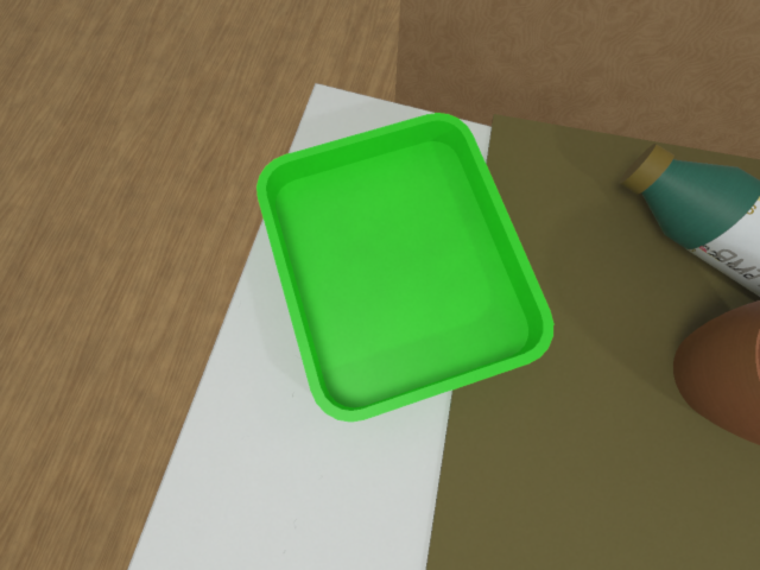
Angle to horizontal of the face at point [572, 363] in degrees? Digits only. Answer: 0
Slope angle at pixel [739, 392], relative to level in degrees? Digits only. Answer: 87
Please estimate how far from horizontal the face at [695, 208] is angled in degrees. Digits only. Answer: 56
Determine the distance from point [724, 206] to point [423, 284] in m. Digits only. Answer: 0.181
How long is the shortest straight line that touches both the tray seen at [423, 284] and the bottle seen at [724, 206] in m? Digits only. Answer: 0.083
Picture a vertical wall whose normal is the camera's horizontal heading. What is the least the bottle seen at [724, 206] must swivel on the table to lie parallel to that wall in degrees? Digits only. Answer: 38
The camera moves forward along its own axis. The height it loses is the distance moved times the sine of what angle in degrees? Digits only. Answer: 76
